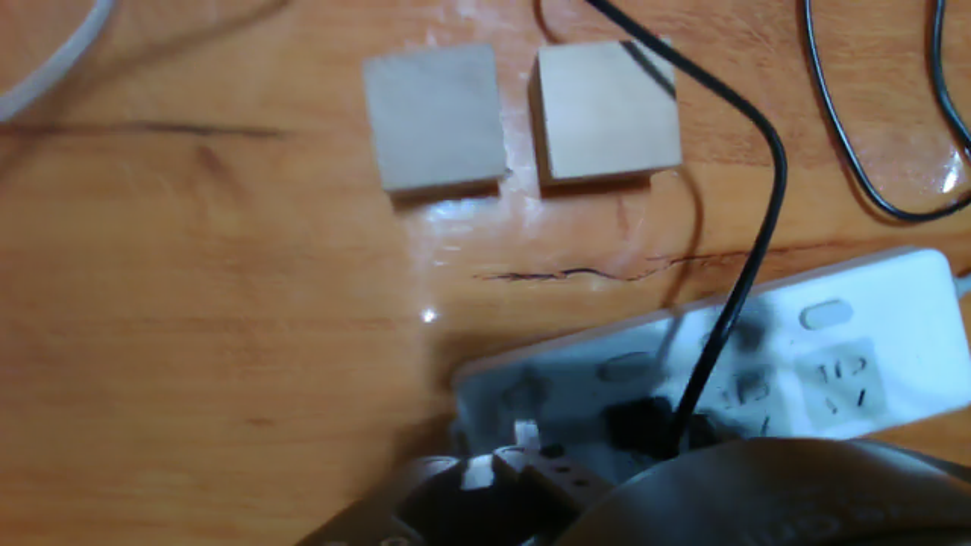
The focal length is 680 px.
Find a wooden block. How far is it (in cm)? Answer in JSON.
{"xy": [433, 88], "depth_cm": 25.5}
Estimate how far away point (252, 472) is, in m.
0.32
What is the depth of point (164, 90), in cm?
30.2
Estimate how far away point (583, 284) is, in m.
0.31
